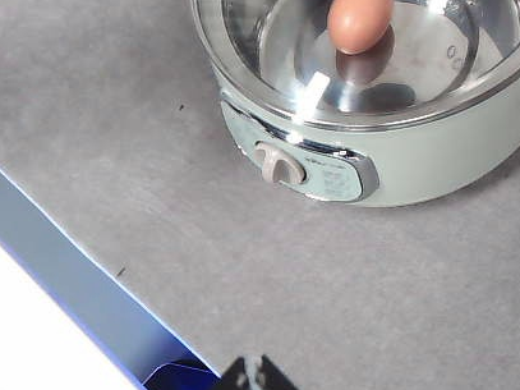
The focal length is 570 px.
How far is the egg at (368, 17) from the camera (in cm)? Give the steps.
Physical size ≈ 4.3 cm
Endpoints: (334, 1), (387, 27)
Apparent size = √((387 − 334)² + (27 − 1)²) = 59 px
Distance from the camera = focal length × physical size ÷ apparent size = 570 × 4.3 ÷ 59 = 41.5 cm
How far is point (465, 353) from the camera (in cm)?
40.5
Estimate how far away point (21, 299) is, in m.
0.493
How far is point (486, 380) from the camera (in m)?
0.397
